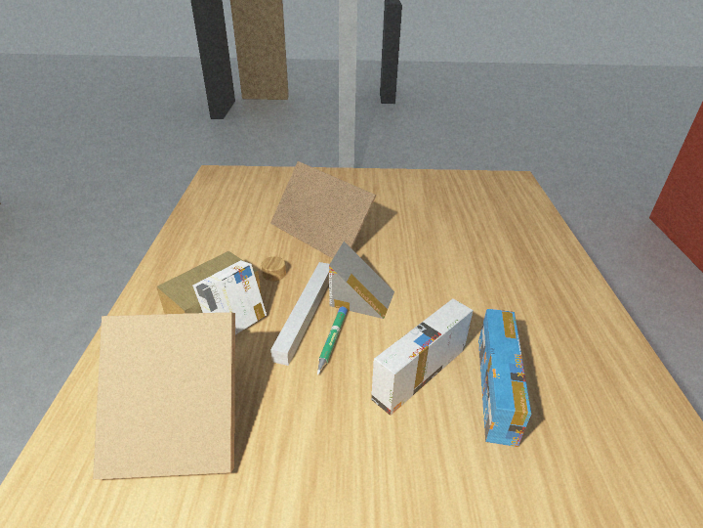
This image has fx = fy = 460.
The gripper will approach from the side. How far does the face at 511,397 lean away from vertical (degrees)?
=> 90
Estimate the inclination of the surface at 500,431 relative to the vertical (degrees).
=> 0
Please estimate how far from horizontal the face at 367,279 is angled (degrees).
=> 42
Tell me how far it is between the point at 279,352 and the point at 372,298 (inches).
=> 5.9
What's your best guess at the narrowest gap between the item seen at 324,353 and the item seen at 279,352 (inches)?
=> 1.2
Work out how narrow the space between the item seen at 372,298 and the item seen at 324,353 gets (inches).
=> 0.2
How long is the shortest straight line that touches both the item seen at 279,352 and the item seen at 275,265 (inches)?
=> 1.8
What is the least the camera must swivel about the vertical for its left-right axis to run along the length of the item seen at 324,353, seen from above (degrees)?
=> 76
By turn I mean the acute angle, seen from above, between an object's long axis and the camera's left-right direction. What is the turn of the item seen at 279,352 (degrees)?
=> 75
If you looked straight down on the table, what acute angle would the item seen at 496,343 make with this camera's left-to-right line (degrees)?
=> 80
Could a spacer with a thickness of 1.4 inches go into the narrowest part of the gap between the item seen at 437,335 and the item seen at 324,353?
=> Yes
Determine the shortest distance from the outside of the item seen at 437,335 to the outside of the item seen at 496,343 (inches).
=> 0.7
